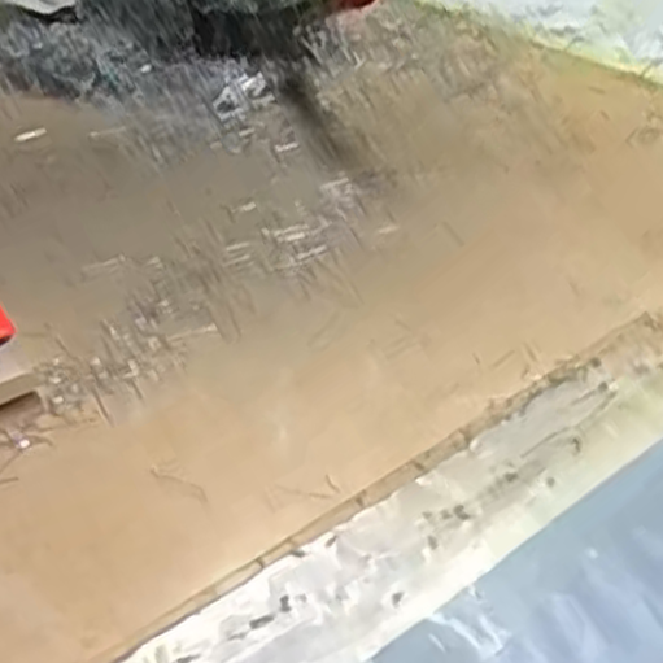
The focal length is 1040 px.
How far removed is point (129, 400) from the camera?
562mm

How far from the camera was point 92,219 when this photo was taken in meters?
0.751

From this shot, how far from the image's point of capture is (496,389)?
0.549 metres

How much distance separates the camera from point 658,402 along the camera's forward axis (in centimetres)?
53.0

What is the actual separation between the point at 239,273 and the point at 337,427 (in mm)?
174

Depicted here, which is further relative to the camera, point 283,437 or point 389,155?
point 389,155

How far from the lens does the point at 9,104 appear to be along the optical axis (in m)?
0.854

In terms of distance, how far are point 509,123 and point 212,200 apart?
0.797ft

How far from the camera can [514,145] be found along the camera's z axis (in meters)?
0.785

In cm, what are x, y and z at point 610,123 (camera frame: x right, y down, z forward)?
(21.1, -15.7, 79.7)

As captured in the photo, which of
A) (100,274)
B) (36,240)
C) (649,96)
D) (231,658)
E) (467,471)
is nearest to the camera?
(231,658)

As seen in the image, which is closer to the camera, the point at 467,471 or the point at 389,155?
the point at 467,471

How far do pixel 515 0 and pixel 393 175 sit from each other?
38.3cm

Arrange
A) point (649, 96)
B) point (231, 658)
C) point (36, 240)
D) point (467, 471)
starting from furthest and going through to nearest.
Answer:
point (649, 96), point (36, 240), point (467, 471), point (231, 658)

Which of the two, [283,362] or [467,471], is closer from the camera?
[467,471]

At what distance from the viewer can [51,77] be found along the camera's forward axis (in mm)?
914

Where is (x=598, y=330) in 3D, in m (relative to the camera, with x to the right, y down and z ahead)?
(0.150, -0.001, 0.587)

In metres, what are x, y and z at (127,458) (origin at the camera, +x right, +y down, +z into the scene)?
(-0.104, 0.065, 0.525)

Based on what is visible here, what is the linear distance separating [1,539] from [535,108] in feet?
1.744

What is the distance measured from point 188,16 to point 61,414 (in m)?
0.481

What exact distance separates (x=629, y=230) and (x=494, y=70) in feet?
0.845

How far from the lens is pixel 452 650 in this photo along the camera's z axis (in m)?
0.425

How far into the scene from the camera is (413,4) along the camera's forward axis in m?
1.028
